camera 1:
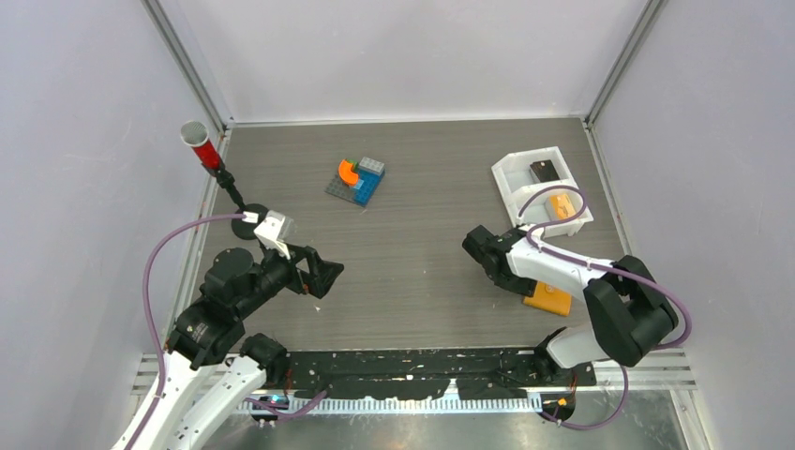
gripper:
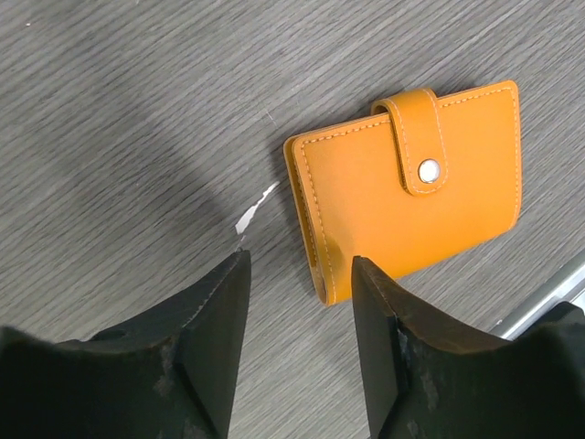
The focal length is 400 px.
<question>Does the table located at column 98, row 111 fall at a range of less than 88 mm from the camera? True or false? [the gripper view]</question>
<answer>false</answer>
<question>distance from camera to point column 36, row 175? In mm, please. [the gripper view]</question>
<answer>Somewhere near 136 mm.</answer>
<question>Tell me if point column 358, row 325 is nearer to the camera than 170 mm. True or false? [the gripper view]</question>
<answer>true</answer>
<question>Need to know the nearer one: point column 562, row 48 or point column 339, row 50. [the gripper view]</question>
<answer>Point column 339, row 50 is closer to the camera.</answer>
